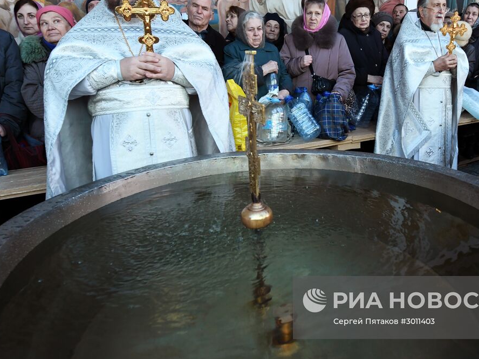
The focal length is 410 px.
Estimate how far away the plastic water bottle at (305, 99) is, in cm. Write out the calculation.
Edge pixels: (293, 91), (313, 109)
True size ≈ 24.8 cm
Apparent size = √((313 − 293)² + (109 − 91)²) = 27 px
Distance = focal length × true size / apparent size = 410 × 24.8 / 27 = 376.6 cm
